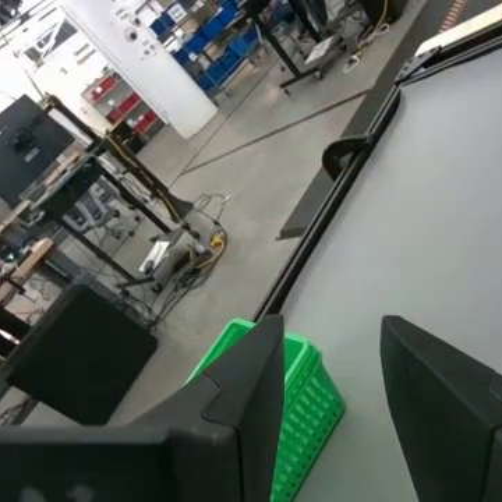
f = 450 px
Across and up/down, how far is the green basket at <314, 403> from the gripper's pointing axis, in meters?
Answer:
Right 0.005 m / down 0.155 m.
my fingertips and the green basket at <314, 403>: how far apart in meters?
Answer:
~0.231 m.
